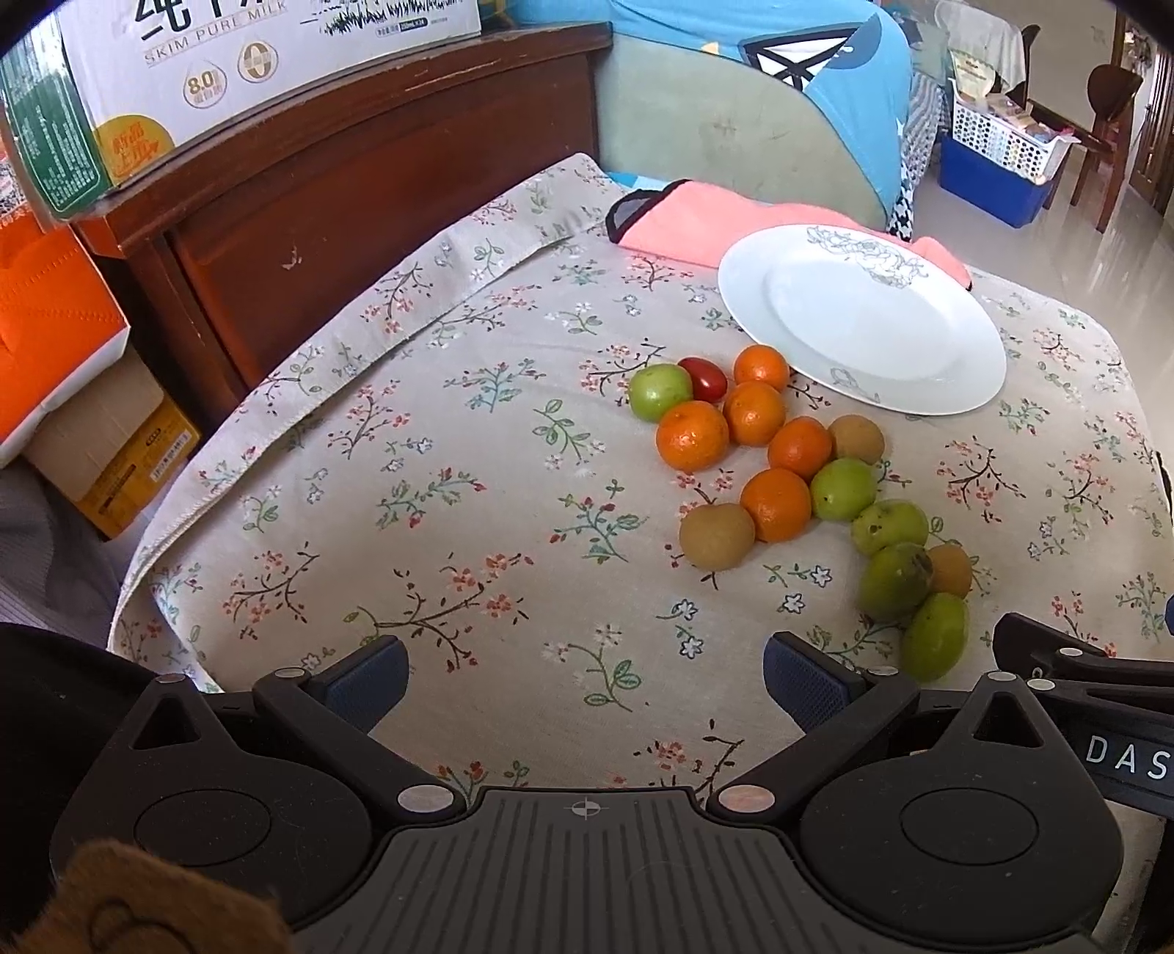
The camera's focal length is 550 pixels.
Prompt: Would a 5 cm slot accommodate the brown fruit located at [715, 531] widthwise? Answer in JSON.
Response: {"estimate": true}

Prompt: Measure the straight-line distance from the wooden headboard located at [250, 236] to the brown fruit located at [715, 531]. [cm] Answer in JSON.
Response: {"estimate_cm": 30.5}

Prompt: Give the depth of the wooden headboard located at [250, 236] relative to the camera. [cm] Answer in JSON.
Response: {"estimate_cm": 25.1}

